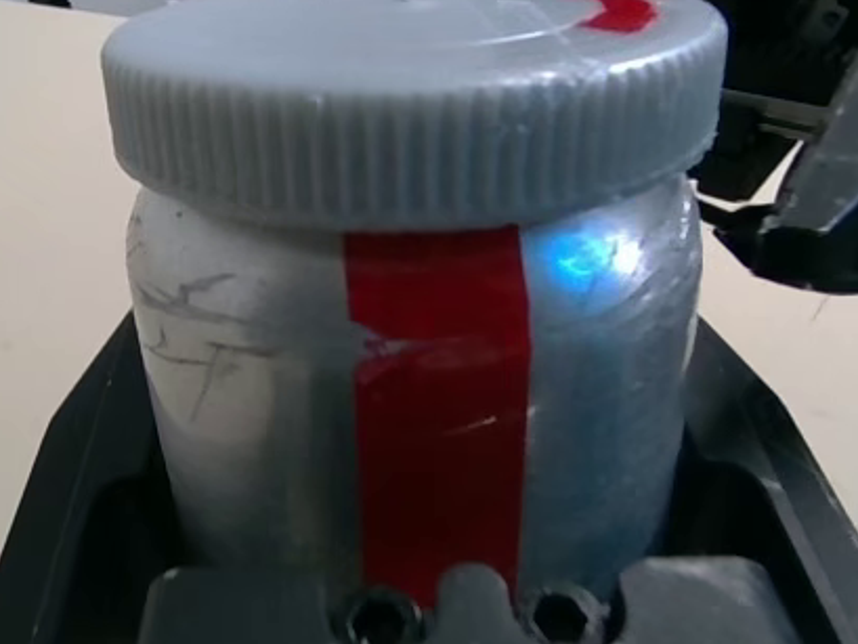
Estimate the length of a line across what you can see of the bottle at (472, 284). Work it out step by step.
Physical size ≈ 5.3 cm
Opposite edges: (133, 295), (699, 278)
Size in pixels = √((699 - 133)² + (295 - 278)²) = 566 px
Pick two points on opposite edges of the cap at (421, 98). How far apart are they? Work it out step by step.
Physical size ≈ 5.2 cm
Opposite edges: (108, 98), (718, 98)
Size in pixels = 718 - 108 = 610 px
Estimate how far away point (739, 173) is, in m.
0.165
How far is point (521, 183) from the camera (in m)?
0.063
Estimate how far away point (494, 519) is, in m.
0.074
